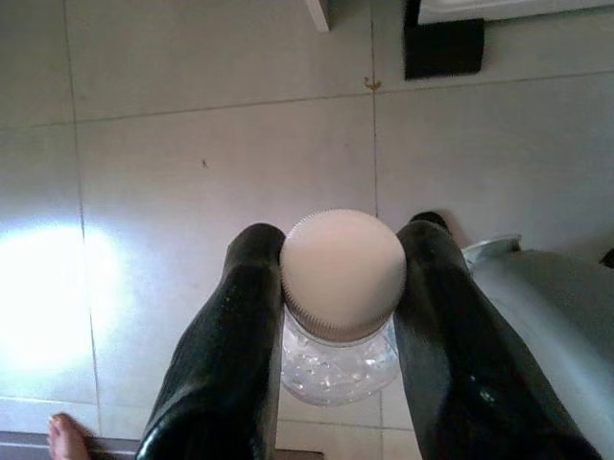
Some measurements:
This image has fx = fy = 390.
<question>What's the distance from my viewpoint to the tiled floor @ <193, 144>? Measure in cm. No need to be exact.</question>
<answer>Roughly 70 cm from the viewpoint.</answer>
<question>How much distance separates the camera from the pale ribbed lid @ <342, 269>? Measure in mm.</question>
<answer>Looks like 83 mm.</answer>
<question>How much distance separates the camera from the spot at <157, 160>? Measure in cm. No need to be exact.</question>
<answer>It's roughly 71 cm from the lens.</answer>
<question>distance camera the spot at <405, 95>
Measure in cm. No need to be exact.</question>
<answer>Roughly 63 cm.</answer>
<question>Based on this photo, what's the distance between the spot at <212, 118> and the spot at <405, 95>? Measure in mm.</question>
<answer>I get 331 mm.</answer>
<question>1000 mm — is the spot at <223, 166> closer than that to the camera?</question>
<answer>Yep</answer>
